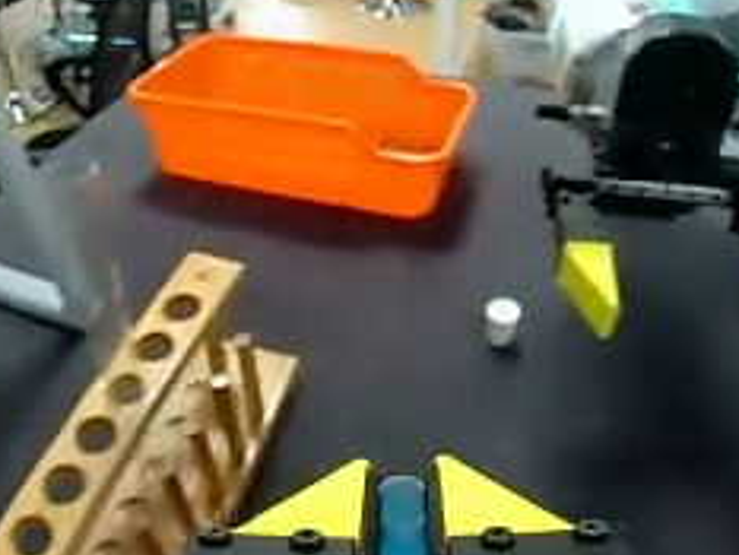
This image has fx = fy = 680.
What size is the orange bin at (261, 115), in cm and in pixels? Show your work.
True size ≈ 31.3 cm
Edges: (135, 88), (456, 147)
Size in the image = √((456 - 135)² + (147 - 88)²) = 326 px
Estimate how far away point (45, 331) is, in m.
0.44
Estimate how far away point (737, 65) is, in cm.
31.3
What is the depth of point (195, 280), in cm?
36.7
